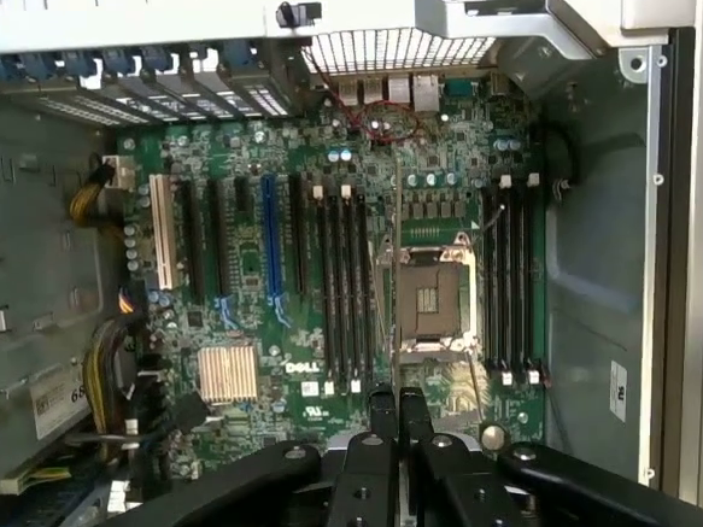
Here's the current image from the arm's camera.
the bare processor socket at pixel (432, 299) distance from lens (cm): 36.6
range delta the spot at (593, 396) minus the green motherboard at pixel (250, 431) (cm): -9.6
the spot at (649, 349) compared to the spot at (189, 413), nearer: spot at (649, 349)
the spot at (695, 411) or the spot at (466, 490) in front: spot at (466, 490)
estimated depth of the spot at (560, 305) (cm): 33.9
